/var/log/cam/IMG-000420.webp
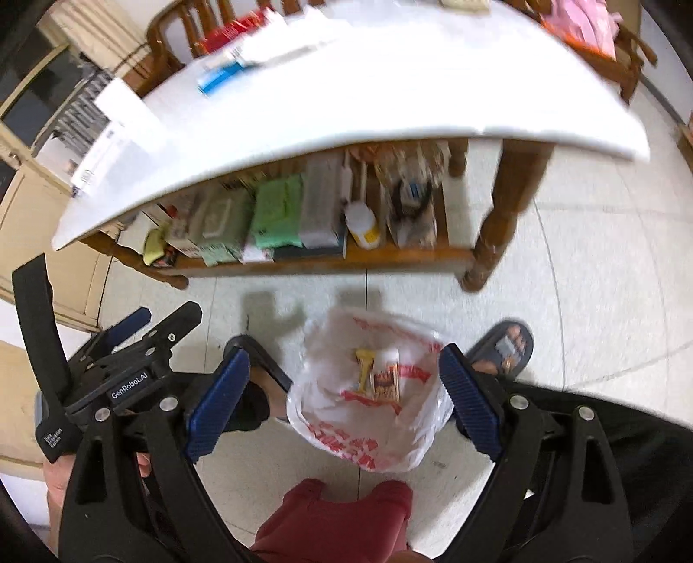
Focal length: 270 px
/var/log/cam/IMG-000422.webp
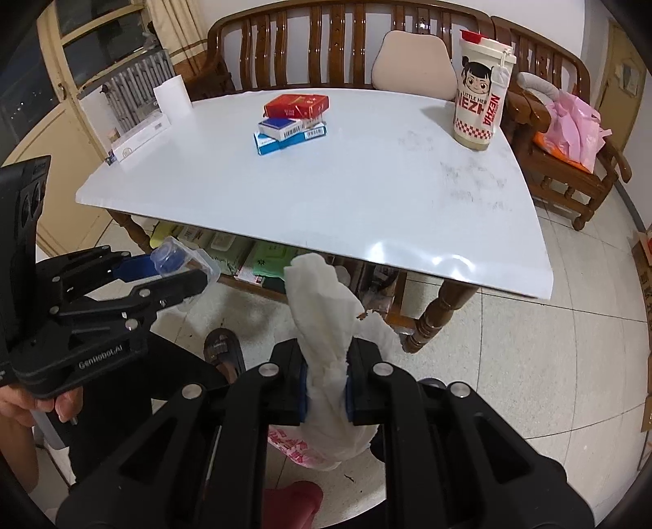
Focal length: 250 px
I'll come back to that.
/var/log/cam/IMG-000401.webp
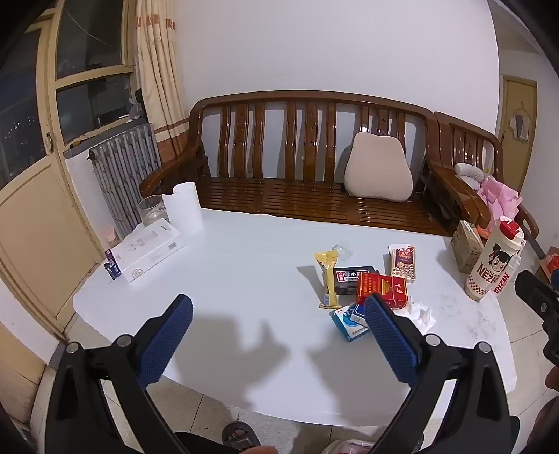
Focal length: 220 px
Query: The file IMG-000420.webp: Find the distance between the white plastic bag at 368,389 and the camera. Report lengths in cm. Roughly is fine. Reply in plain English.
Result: The camera is 54 centimeters from the white plastic bag at 368,389.
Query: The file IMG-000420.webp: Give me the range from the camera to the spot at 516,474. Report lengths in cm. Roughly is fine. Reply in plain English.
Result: Depth: 4 centimeters.
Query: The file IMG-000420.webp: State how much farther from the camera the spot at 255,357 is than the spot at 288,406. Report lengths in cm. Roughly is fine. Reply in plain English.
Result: My estimate is 21 centimeters.
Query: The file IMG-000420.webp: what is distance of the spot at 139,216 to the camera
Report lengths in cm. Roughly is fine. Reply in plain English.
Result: Looks like 111 centimeters.
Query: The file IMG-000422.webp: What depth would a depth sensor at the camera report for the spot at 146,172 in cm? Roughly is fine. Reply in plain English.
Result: The depth is 40 centimeters.
